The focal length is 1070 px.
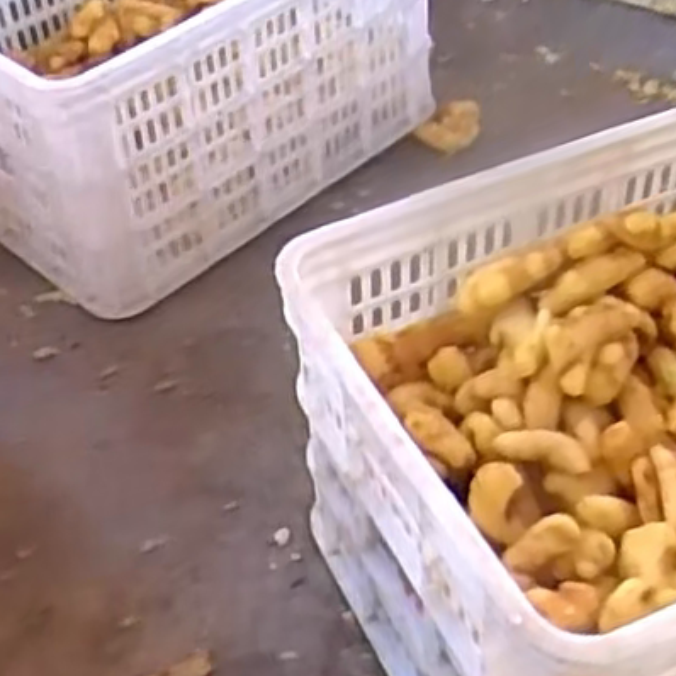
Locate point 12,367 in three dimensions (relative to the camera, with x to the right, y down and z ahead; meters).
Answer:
(-0.324, 0.029, 1.065)

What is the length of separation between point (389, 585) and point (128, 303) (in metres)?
0.468

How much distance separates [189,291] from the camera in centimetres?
112.8

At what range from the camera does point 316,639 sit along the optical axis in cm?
85.6

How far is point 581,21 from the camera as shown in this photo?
5.134 feet

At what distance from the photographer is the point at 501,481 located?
2.372ft

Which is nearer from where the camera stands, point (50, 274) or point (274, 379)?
point (274, 379)

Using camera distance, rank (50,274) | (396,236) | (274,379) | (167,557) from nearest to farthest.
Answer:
1. (396,236)
2. (167,557)
3. (274,379)
4. (50,274)

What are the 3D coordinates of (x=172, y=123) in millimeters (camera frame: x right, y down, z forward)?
(-161, -208, 1023)

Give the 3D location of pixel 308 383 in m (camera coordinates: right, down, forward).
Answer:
(-0.021, 0.031, 0.749)

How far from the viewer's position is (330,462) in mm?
804

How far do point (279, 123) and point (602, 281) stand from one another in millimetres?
461

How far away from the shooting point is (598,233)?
0.800m

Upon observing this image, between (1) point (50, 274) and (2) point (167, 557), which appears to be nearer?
(2) point (167, 557)

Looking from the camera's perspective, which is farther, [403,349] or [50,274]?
[50,274]

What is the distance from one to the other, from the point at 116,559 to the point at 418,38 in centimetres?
69.2

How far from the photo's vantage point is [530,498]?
740 millimetres

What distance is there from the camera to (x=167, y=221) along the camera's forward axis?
3.547 feet

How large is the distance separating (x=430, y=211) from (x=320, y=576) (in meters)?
0.317

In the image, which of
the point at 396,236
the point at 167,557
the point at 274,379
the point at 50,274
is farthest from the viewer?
the point at 50,274

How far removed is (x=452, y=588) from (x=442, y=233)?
0.861ft

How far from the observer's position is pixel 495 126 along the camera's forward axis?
137.5 cm

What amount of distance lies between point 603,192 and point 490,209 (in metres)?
0.105
